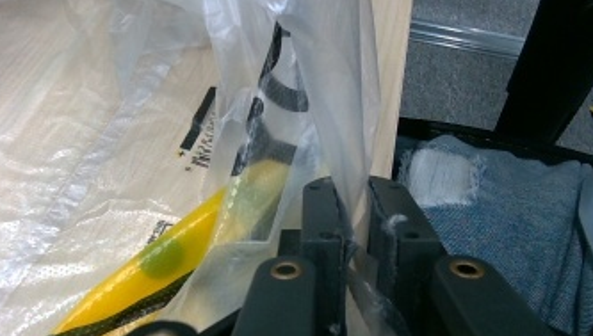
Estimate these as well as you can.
Depth-wise, of the surface at (221, 264) and the surface at (446, 98), the nearer is the surface at (221, 264).
Looking through the camera, the surface at (485, 15) is about 42.5 in away.
Out of the yellow packet seen at (164, 262) and the surface at (162, 192), closest to the camera is the yellow packet seen at (164, 262).
Of the surface at (145, 320) and the surface at (41, 159), the shallower in depth is the surface at (145, 320).
The distance from the camera to the surface at (426, 107) is 36.2 in.
As the crow flies, the yellow packet seen at (164, 262) to the surface at (221, 264) is 0.9 in.
